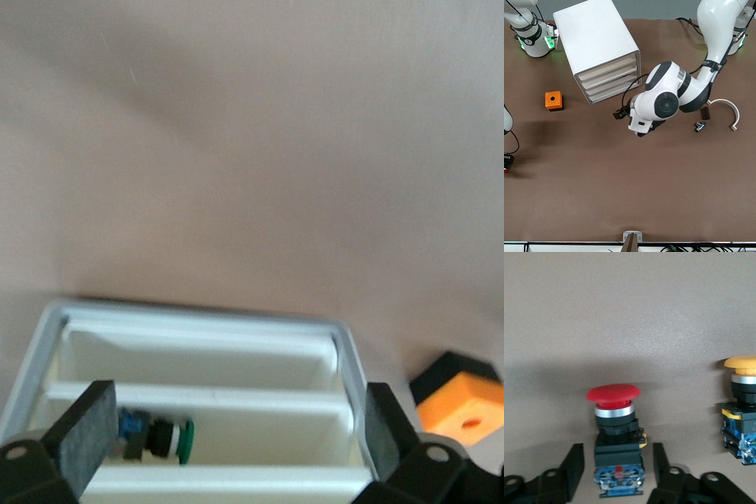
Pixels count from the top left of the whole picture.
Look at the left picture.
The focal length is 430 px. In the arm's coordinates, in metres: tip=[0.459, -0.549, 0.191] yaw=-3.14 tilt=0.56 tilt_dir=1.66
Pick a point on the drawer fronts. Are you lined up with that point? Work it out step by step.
Drawer fronts: at (204, 406)
Spot straight below the gripper: (236, 171)
Offset right in the image ≈ -0.038 m
Offset up in the image ≈ -0.168 m
Image right, in the arm's axes = (cos(yaw), sin(yaw)) = (cos(-3.14), sin(-3.14)) = (-1.000, -0.002)
Image up, in the arm's axes = (-sin(yaw), cos(yaw)) = (0.002, -1.000)
Move = offset right × image right + offset up × image up = -0.038 × (-1.000, -0.002) + (-0.168) × (0.002, -1.000) = (0.038, 0.168) m
Target = tip + move = (0.459, -0.549) + (0.038, 0.168) = (0.497, -0.381) m
Length of the move = √(0.038² + 0.168²) = 0.172 m
Lined up (within 0.02 m)? 0.172 ≥ 0.02, so no
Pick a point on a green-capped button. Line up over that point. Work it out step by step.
Green-capped button: at (160, 437)
Spot straight below the gripper: (236, 171)
Offset right in the image ≈ -0.075 m
Offset up in the image ≈ -0.187 m
Image right, in the arm's axes = (cos(yaw), sin(yaw)) = (cos(-3.14), sin(-3.14)) = (-1.000, -0.002)
Image up, in the arm's axes = (-sin(yaw), cos(yaw)) = (0.002, -1.000)
Move = offset right × image right + offset up × image up = -0.075 × (-1.000, -0.002) + (-0.187) × (0.002, -1.000) = (0.075, 0.187) m
Target = tip + move = (0.459, -0.549) + (0.075, 0.187) = (0.534, -0.362) m
Length of the move = √(0.075² + 0.187²) = 0.201 m
Lined up already (within 0.02 m)? 0.201 ≥ 0.02, so no
